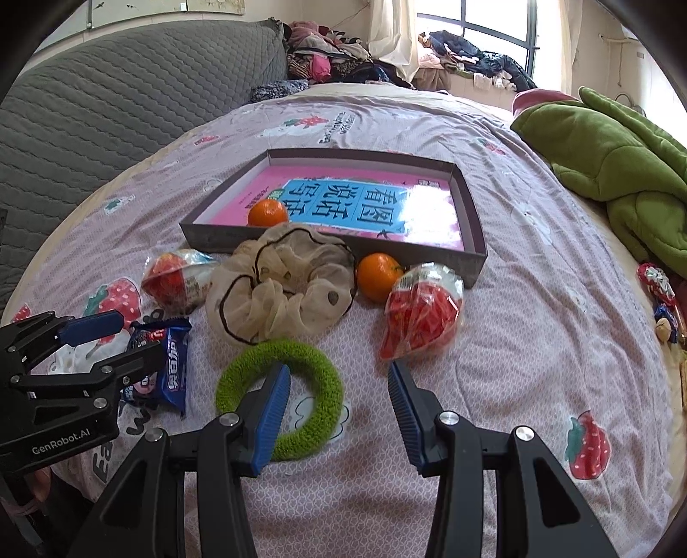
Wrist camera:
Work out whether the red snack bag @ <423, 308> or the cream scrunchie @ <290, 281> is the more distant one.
cream scrunchie

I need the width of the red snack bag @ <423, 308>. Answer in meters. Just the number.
0.046

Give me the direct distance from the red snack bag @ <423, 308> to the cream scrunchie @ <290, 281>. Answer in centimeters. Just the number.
9.1

